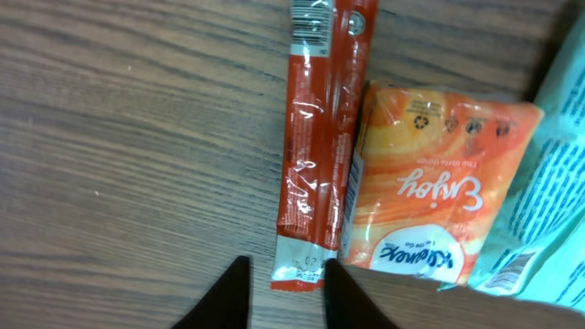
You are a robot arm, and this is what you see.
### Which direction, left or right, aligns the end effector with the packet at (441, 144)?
Right

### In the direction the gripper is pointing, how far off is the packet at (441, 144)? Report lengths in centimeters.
Approx. 1.9 centimeters

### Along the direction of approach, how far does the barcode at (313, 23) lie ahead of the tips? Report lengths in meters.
Approx. 0.030 meters

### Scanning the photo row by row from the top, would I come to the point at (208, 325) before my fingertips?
No

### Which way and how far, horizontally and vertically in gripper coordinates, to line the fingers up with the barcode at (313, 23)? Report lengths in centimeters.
0.7 centimeters to the right and 7.3 centimeters up

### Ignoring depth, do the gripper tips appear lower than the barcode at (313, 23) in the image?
Yes

